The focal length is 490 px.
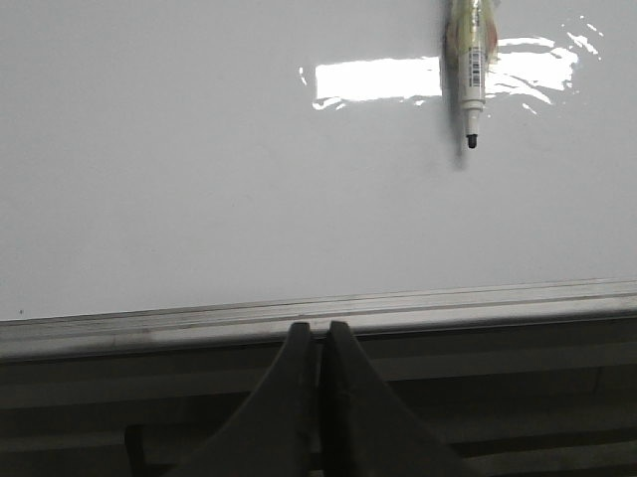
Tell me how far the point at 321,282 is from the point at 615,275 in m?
0.166

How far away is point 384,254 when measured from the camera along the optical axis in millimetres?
277

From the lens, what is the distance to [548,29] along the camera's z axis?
1.015 ft

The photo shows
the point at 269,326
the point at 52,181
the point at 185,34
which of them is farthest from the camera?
the point at 185,34

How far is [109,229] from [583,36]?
0.308 metres

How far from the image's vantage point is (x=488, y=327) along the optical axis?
0.267 m

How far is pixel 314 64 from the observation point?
30.1cm

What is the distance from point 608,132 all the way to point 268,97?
0.672ft

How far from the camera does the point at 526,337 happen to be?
0.272 meters

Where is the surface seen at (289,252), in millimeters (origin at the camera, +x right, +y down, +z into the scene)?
(-17, 19, 276)

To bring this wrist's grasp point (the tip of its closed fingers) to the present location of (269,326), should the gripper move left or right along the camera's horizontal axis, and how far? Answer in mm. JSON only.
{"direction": "left", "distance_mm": 26}

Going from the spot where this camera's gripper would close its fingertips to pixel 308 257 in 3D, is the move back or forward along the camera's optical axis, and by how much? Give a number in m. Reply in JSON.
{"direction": "forward", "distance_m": 0.160}

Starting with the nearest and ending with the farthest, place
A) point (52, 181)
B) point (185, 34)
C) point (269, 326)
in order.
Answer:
point (269, 326), point (52, 181), point (185, 34)

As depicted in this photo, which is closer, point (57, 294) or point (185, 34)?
point (57, 294)

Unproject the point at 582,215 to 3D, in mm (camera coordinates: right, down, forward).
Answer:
(152, -2, 285)

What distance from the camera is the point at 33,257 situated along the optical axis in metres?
0.272

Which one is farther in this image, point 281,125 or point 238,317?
point 281,125

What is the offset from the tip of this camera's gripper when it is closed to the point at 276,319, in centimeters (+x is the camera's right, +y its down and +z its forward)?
(-2.3, 2.1, 14.7)

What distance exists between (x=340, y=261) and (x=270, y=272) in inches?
1.58

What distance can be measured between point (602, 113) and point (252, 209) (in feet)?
0.715

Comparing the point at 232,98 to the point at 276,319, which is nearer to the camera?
the point at 276,319

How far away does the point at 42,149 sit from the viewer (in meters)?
0.285

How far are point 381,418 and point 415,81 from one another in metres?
0.256

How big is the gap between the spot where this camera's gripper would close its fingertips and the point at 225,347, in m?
0.153

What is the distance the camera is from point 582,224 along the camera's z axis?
28.4 centimetres

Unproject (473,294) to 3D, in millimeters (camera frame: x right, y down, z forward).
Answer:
(85, 42, 271)

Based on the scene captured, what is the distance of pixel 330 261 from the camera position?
0.905 feet
